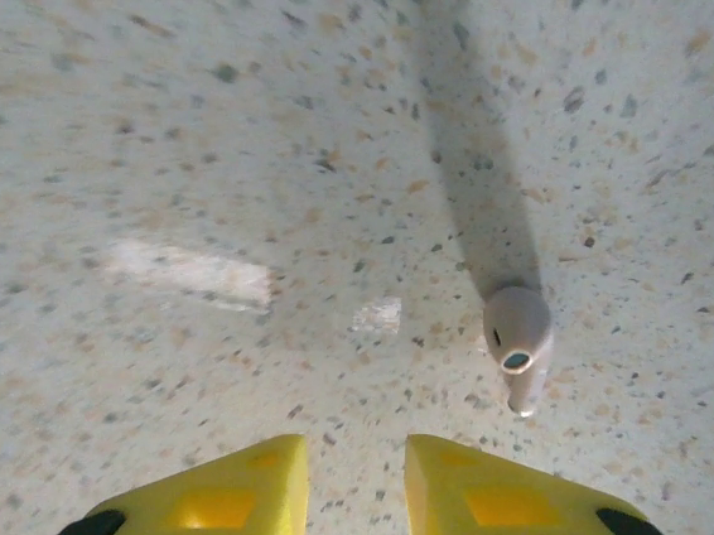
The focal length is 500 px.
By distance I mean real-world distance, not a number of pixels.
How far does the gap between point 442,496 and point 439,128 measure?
0.204ft

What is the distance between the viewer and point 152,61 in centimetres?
8.9

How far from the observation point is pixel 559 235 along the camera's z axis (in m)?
0.098

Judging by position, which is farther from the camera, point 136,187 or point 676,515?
point 676,515

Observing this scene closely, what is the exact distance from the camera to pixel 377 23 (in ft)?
0.279

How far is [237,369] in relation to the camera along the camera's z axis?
11.6cm

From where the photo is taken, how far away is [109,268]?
0.352 feet

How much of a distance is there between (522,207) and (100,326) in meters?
0.097

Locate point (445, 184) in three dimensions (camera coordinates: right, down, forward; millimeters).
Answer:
(17, -16, 96)

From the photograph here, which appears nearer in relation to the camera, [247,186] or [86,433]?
[247,186]

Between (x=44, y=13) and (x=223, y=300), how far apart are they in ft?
0.206

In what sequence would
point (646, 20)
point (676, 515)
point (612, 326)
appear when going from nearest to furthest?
point (646, 20)
point (612, 326)
point (676, 515)

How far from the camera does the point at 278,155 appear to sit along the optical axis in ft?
0.312

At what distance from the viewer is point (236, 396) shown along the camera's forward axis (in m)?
0.119

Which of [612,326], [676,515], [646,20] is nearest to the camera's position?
[646,20]

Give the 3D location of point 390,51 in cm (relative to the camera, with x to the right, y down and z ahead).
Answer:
(0.6, -3.8, 8.7)

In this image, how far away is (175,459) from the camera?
12.9 cm

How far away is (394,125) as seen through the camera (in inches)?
3.61

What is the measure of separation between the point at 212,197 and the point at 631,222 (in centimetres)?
8.3

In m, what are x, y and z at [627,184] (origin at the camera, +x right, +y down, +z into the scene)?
(0.051, -0.016, 0.094)

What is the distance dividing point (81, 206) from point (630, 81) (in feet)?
0.354
